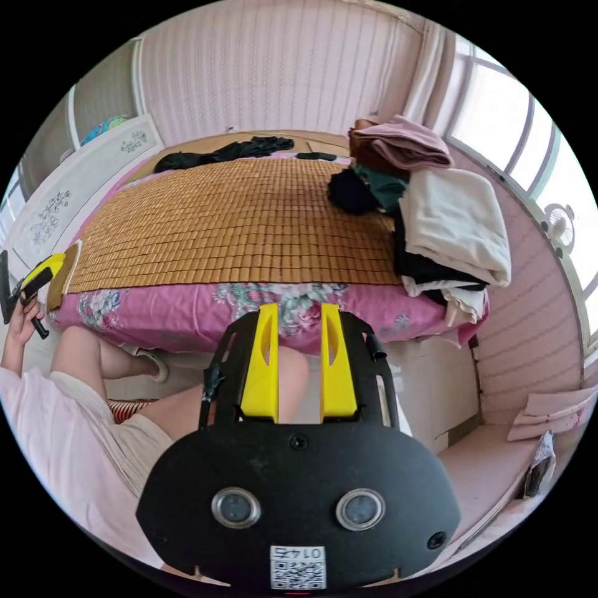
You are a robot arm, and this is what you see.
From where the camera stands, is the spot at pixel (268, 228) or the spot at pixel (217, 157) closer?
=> The spot at pixel (268, 228)
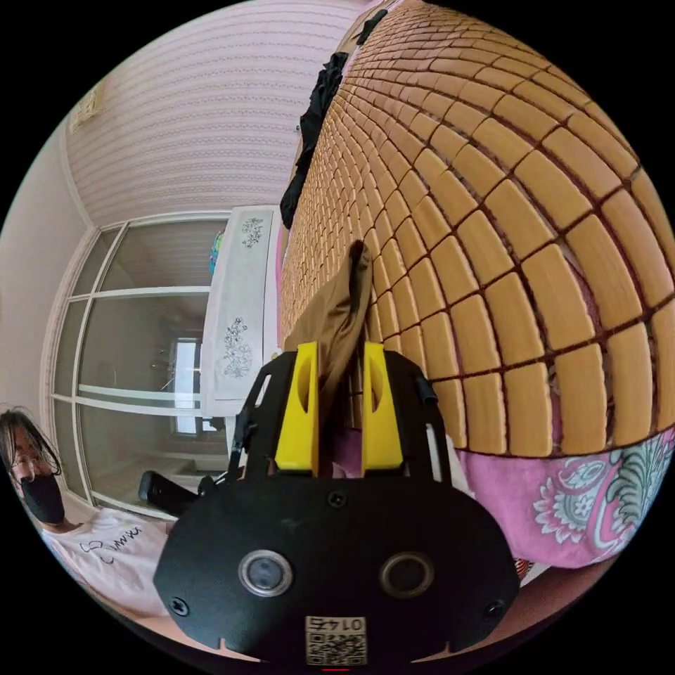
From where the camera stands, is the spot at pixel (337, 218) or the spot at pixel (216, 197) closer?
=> The spot at pixel (337, 218)
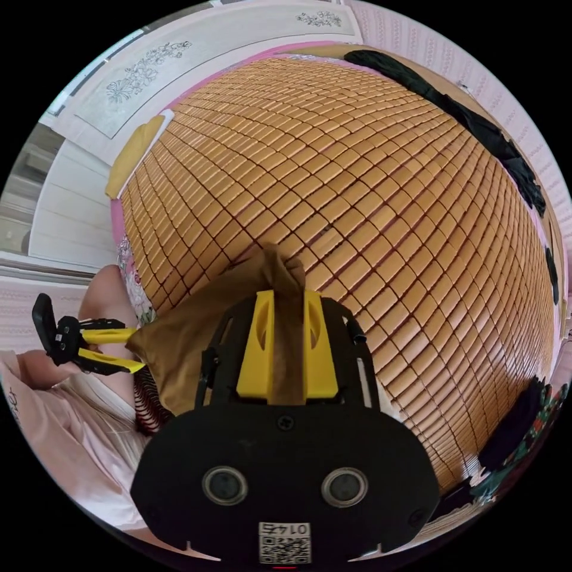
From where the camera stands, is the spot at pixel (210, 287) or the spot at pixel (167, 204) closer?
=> The spot at pixel (210, 287)
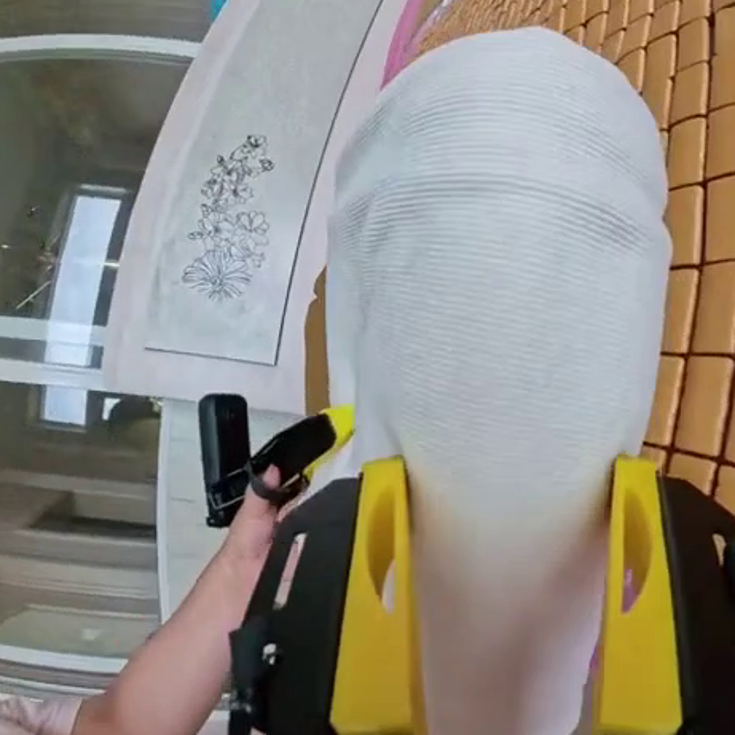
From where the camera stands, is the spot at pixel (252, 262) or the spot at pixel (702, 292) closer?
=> The spot at pixel (702, 292)
